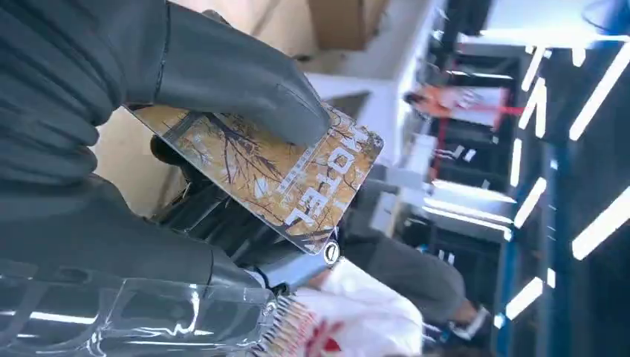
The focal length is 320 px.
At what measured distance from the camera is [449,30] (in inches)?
29.61

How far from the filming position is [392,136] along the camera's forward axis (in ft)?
1.816

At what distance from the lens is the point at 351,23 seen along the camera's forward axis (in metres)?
0.657

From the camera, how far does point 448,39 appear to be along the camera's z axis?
75.1cm

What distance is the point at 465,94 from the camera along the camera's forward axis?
1.998 feet

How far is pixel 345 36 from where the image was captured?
0.682m
